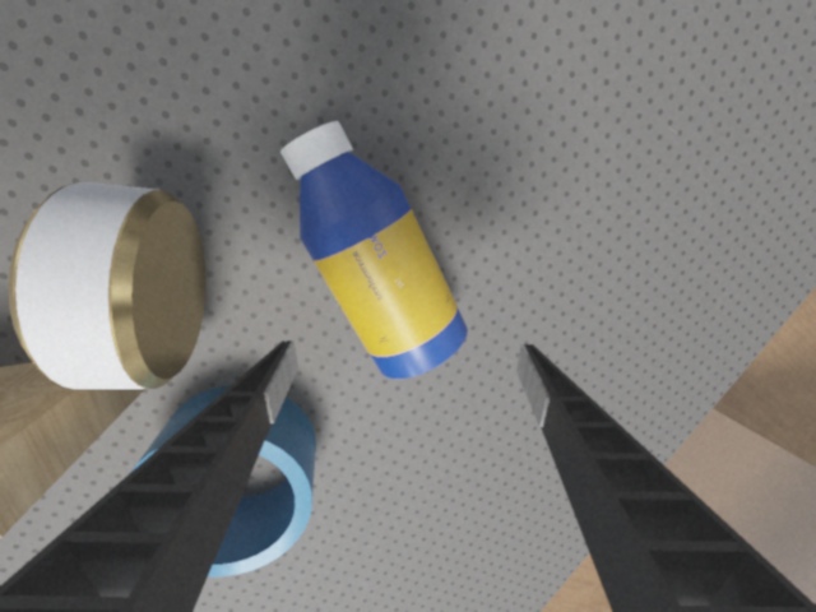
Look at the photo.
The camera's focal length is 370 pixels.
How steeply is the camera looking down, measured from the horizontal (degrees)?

70 deg

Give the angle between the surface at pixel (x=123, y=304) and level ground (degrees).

46 deg

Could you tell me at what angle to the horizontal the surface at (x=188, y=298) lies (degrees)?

90 deg

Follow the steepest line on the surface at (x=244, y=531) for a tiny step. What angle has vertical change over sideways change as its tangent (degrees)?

90 deg

